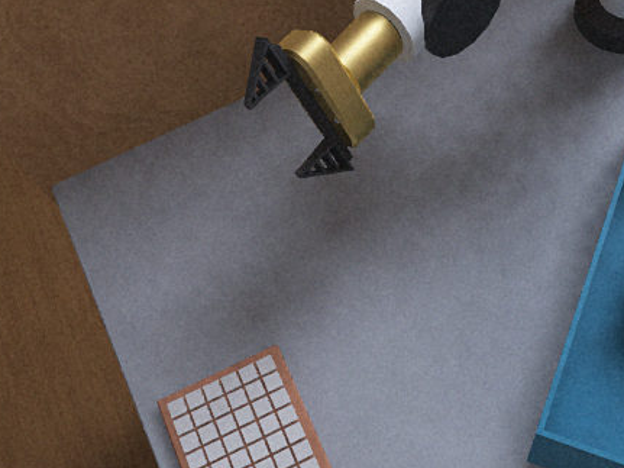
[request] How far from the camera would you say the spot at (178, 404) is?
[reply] 786 mm
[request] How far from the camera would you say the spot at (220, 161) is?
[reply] 930 mm
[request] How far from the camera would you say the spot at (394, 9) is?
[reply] 687 mm
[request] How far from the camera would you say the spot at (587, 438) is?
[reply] 707 mm
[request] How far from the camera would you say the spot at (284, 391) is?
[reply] 771 mm
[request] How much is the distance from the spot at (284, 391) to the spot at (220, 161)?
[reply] 296 mm
